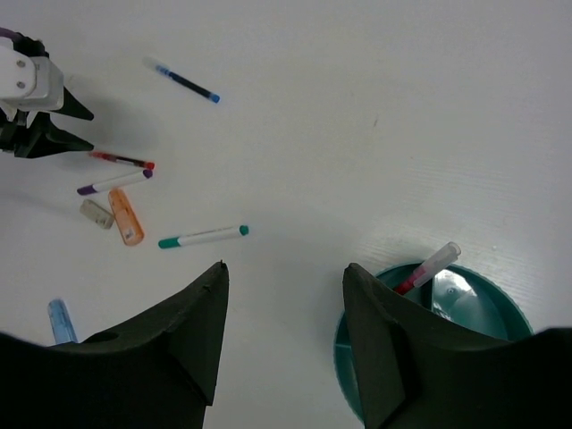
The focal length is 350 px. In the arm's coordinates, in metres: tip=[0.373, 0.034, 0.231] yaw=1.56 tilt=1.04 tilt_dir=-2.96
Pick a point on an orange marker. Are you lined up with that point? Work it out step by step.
Orange marker: pixel (126, 219)
Going straight down, the gripper lands at: (358, 271)
Gap right in the picture ≈ -0.300 m
Gap up in the picture ≈ 0.070 m
Picture right, in the arm's axes = (cos(yaw), sin(yaw)) = (cos(1.56), sin(1.56)) = (0.011, 1.000)
Picture up, in the arm's axes = (-sin(yaw), cos(yaw)) = (-1.000, 0.011)
Move = gap right × picture right + gap up × picture up = -0.300 × (0.011, 1.000) + 0.070 × (-1.000, 0.011) = (-0.073, -0.299) m
Goal = tip + move = (0.373, 0.034) + (-0.073, -0.299) = (0.300, -0.265) m
Length of the move = √((-0.073)² + (-0.299)²) = 0.308 m
Lined up (within 0.02 m)? 0.308 ≥ 0.02, so no
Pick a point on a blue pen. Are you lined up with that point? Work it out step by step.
Blue pen: pixel (162, 69)
Going straight down, the gripper lands at: (358, 271)
Gap right in the picture ≈ -0.258 m
Gap up in the picture ≈ 0.278 m
Picture right, in the arm's axes = (cos(yaw), sin(yaw)) = (cos(1.56), sin(1.56)) = (0.011, 1.000)
Picture up, in the arm's axes = (-sin(yaw), cos(yaw)) = (-1.000, 0.011)
Move = gap right × picture right + gap up × picture up = -0.258 × (0.011, 1.000) + 0.278 × (-1.000, 0.011) = (-0.281, -0.255) m
Goal = tip + move = (0.373, 0.034) + (-0.281, -0.255) = (0.092, -0.221) m
Length of the move = √((-0.281)² + (-0.255)²) = 0.379 m
Lined up (within 0.02 m)? 0.379 ≥ 0.02, so no
